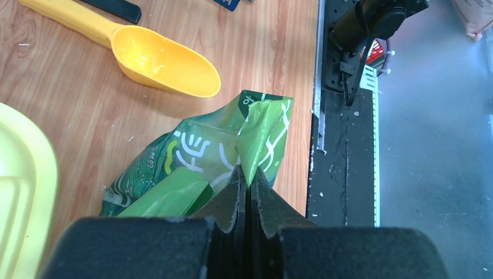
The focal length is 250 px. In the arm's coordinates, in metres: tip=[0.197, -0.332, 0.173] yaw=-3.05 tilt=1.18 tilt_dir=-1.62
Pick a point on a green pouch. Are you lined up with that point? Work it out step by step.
Green pouch: pixel (227, 138)
Going straight down, the gripper lands at: (248, 171)
Offset right in the image ≈ -0.014 m
Offset up in the image ≈ 0.019 m
Image right, in the arm's axes = (cos(yaw), sin(yaw)) = (cos(-3.05), sin(-3.05)) = (-0.996, -0.091)
Image up, in the arm's axes = (-sin(yaw), cos(yaw)) = (0.091, -0.996)
Move = offset right × image right + offset up × image up = -0.014 × (-0.996, -0.091) + 0.019 × (0.091, -0.996) = (0.016, -0.018) m
Target = tip + move = (0.197, -0.332) + (0.016, -0.018) = (0.213, -0.350) m
Length of the move = √(0.016² + (-0.018)²) = 0.024 m
Lined up (within 0.02 m)? 0.024 ≥ 0.02, so no
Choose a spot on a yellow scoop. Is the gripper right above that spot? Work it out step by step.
Yellow scoop: pixel (158, 62)
Going straight down, the gripper lands at: (248, 171)
Offset right in the image ≈ -0.067 m
Offset up in the image ≈ 0.142 m
Image right, in the arm's axes = (cos(yaw), sin(yaw)) = (cos(-3.05), sin(-3.05)) = (-0.996, -0.091)
Image up, in the arm's axes = (-sin(yaw), cos(yaw)) = (0.091, -0.996)
Move = offset right × image right + offset up × image up = -0.067 × (-0.996, -0.091) + 0.142 × (0.091, -0.996) = (0.080, -0.135) m
Target = tip + move = (0.197, -0.332) + (0.080, -0.135) = (0.277, -0.467) m
Length of the move = √(0.080² + (-0.135)²) = 0.157 m
Lined up (within 0.02 m)? 0.157 ≥ 0.02, so no
